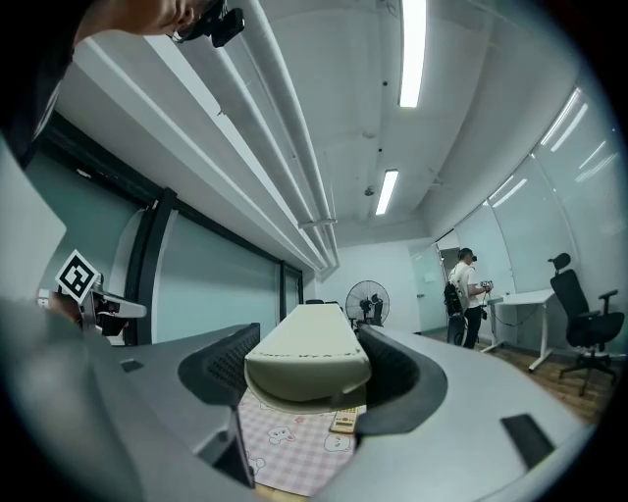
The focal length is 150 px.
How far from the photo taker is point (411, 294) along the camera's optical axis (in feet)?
10.031

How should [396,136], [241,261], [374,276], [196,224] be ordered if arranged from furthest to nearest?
[374,276] > [396,136] > [241,261] > [196,224]

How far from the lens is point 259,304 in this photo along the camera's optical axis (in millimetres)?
1538

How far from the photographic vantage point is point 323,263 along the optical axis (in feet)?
10.589

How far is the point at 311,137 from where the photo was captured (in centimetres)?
175.4

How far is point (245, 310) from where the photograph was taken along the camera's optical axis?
130.5cm

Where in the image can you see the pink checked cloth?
(291,454)

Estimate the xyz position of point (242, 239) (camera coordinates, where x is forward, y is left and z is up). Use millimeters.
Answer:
(1313, 670, 117)

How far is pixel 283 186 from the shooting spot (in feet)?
3.269

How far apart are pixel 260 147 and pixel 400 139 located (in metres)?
2.265

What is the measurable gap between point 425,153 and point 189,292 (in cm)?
353.8

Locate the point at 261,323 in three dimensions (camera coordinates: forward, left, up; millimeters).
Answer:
(1504, 583, -788)

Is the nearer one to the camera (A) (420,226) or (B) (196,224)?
(B) (196,224)

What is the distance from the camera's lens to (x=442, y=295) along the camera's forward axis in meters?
2.831

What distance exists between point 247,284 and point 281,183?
3.329ft

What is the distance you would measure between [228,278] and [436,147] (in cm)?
346.3

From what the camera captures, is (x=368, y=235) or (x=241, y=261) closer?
(x=241, y=261)

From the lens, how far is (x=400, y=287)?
3168mm
